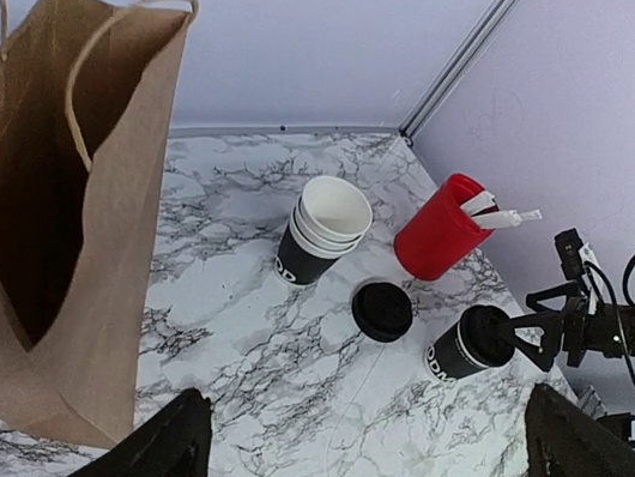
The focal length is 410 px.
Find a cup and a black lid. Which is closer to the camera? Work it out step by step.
Cup: at (469, 349), depth ≈ 46.6 cm
Black lid: at (381, 307), depth ≈ 54.5 cm
Comparison: 46.6 < 54.5
Closer to the camera: cup
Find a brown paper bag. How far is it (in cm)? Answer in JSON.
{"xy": [77, 47], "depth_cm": 23.8}
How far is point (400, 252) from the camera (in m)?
0.66
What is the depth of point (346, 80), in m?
0.75
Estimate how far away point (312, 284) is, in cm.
54.8
